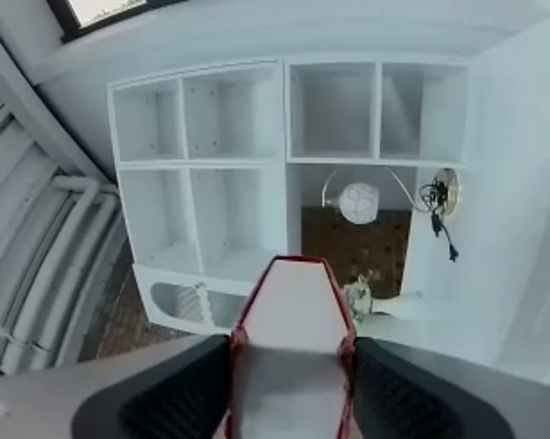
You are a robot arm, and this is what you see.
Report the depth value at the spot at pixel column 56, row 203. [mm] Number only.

1585

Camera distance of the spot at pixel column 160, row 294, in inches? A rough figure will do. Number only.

43

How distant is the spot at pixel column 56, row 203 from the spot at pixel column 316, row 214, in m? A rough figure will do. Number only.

1.74

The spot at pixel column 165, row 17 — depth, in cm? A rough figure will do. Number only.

81

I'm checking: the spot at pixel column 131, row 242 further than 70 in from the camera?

No

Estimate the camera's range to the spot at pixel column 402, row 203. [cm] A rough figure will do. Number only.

149

